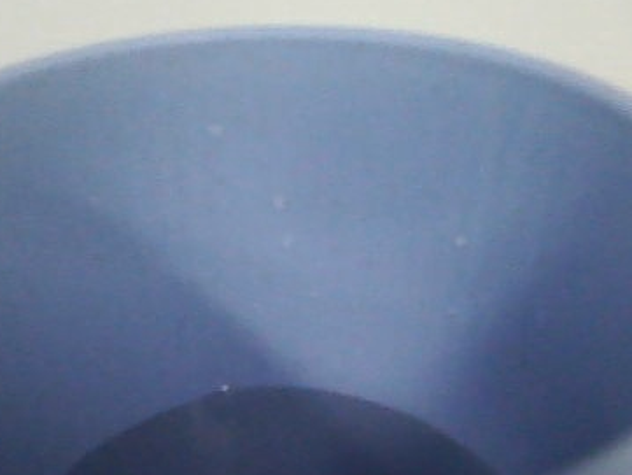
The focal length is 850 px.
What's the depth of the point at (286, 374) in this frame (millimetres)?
Roughly 113 millimetres from the viewpoint.
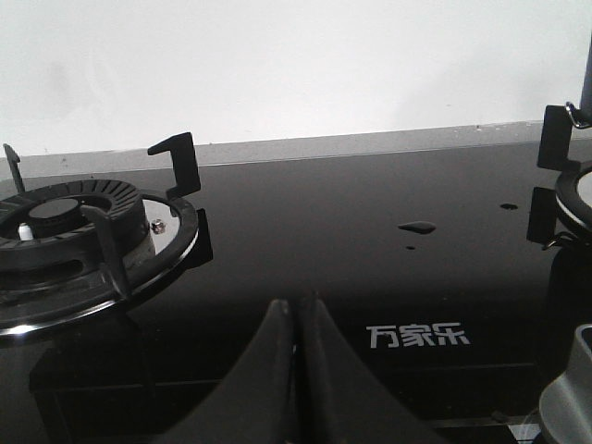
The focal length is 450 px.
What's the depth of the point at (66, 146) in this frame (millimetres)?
Roughly 554 millimetres from the viewpoint.
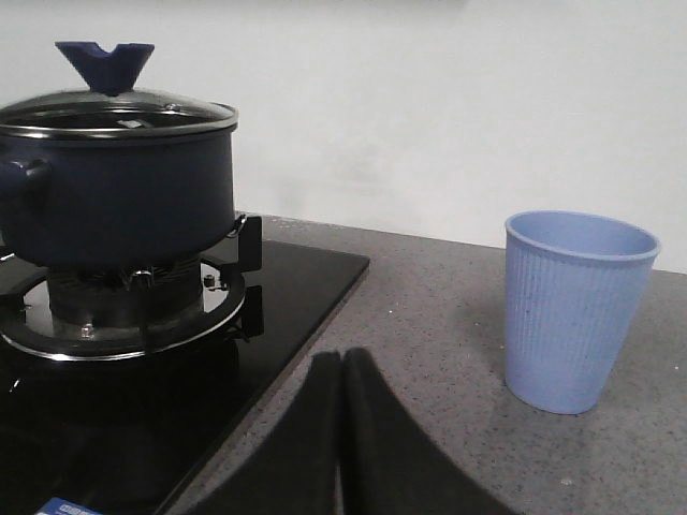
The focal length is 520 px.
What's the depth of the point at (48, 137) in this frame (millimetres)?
Roughly 295 millimetres from the viewpoint.
